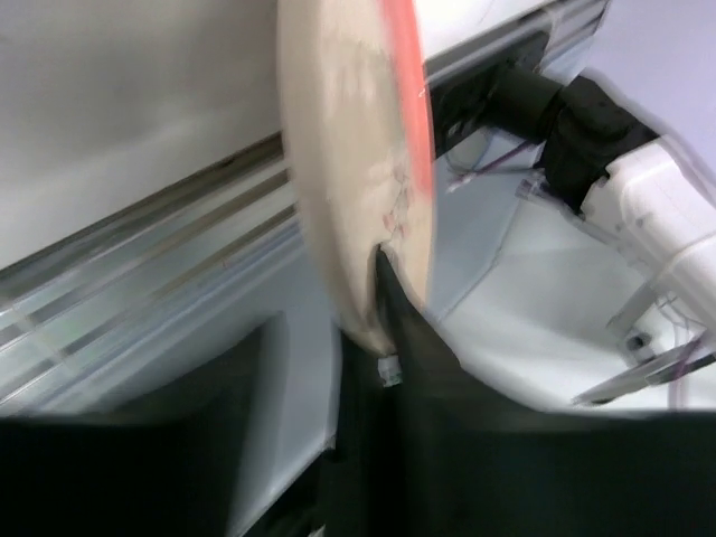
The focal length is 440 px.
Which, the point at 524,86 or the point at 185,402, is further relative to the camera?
the point at 524,86

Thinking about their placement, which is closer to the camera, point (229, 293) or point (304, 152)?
point (304, 152)

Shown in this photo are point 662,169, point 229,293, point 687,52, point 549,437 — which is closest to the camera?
point 549,437

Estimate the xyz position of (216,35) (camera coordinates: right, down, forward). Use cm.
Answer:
(-5.9, -10.0, 18.4)

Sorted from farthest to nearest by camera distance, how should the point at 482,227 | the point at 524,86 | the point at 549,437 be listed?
the point at 482,227 → the point at 524,86 → the point at 549,437

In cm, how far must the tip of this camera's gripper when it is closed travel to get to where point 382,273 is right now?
2.7

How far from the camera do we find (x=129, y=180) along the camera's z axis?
7.50 inches

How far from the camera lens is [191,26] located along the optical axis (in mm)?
174

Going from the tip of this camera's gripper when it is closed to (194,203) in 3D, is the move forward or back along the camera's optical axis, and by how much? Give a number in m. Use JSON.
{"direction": "forward", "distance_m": 0.076}

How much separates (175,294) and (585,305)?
3.006 ft

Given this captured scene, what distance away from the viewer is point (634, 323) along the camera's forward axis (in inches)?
29.22

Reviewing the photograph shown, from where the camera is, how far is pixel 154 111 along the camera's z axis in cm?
18.2

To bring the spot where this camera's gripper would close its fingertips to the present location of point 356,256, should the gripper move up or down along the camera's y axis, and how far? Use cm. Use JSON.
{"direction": "up", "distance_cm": 2.3}

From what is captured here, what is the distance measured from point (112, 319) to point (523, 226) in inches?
34.66

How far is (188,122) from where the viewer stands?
0.197 metres

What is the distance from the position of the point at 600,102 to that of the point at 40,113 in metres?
0.363

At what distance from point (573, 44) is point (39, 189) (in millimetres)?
596

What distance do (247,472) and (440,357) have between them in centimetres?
4.9

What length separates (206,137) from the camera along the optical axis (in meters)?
0.208

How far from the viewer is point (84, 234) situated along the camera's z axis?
18.9 cm

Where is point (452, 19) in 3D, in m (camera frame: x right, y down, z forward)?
(0.069, -0.182, 0.313)

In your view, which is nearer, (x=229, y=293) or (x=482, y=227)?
(x=229, y=293)

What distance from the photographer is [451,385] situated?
3.41 inches

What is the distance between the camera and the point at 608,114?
33.2 centimetres

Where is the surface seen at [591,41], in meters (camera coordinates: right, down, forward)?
(0.317, -0.310, 0.586)

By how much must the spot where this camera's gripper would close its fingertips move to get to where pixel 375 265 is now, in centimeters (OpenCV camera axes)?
(1.3, -2.0, 1.7)

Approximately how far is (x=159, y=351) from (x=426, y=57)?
272 mm
